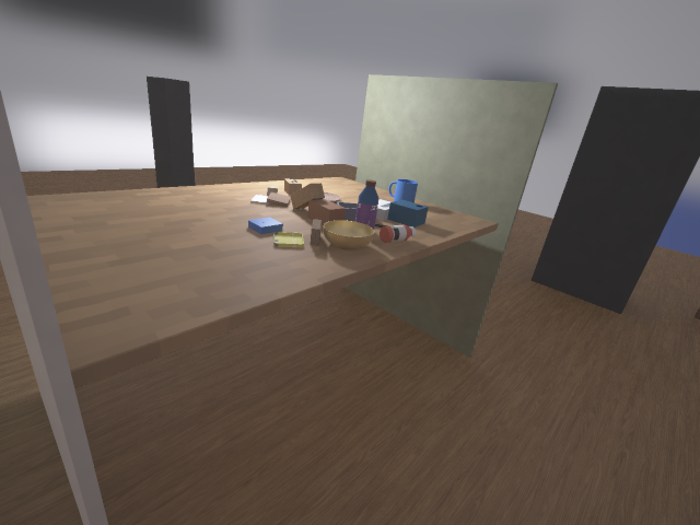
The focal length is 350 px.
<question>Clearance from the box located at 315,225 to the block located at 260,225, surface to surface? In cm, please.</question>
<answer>8</answer>
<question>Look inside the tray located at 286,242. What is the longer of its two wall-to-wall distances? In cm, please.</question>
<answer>8</answer>
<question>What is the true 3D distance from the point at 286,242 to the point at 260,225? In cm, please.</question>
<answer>9</answer>
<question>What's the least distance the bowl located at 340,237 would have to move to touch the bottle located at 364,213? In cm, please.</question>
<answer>4</answer>
